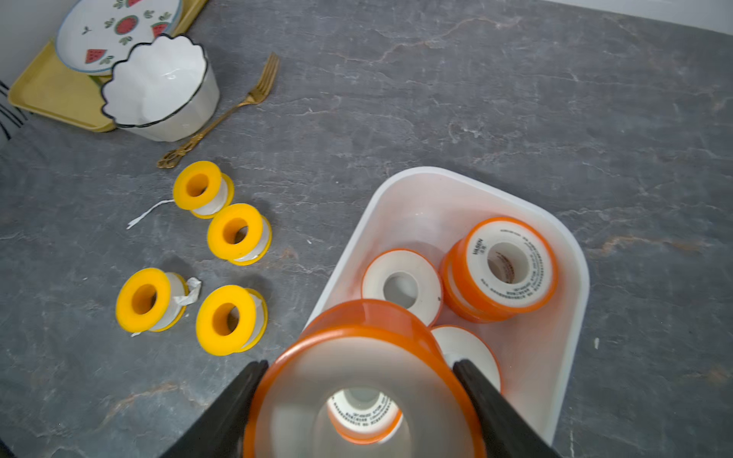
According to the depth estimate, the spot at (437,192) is 227 mm from the camera.
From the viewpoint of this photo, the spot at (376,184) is 289 mm away.
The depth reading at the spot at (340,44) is 363 mm.
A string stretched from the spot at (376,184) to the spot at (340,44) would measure 215 mm.
